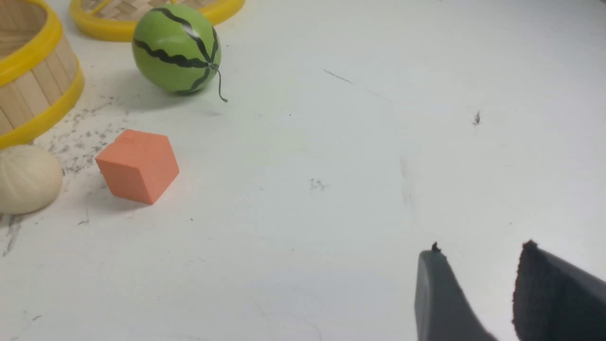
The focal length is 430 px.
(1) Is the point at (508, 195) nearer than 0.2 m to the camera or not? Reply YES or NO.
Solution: NO
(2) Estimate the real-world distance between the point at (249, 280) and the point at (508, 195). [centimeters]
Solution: Around 18.2 cm, point to point.
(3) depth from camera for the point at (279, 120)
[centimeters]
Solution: 37.0 cm.
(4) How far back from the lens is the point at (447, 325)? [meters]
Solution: Approximately 0.081 m.
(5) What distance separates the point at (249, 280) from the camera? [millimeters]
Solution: The camera is 255 mm from the point at (249, 280).
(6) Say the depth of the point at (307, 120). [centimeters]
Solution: It's about 36.8 cm away.
